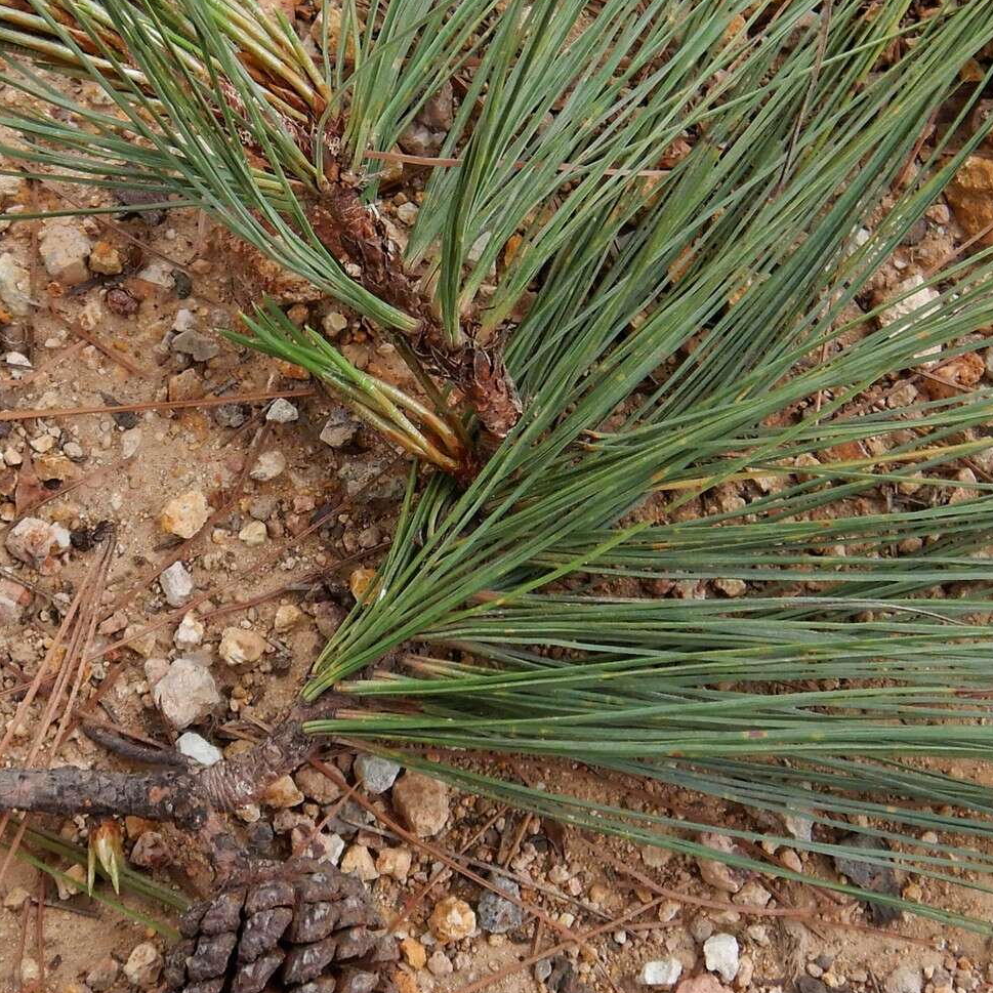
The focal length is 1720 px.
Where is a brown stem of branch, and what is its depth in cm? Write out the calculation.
Pixel: (413, 298)
Opposite edges: (321, 194), (509, 430)
Span in the image = sqrt((509 - 321)^2 + (430 - 194)^2) = 302 px
Real span ≈ 5.8 cm
Distance = focal length * real span / span in the image = 1720 * 5.8 / 302 = 33.0 cm
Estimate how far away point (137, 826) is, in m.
0.361
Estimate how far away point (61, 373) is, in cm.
38.5
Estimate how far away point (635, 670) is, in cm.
33.4
